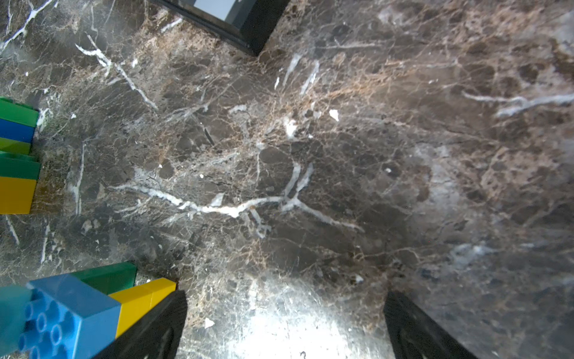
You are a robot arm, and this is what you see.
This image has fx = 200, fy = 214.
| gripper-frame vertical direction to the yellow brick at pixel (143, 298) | Down. |
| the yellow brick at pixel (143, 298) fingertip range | 0.106 metres. |
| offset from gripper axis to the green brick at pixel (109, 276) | 0.137 metres left; 0.042 metres down. |
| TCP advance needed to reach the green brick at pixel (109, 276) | 0.047 metres. |
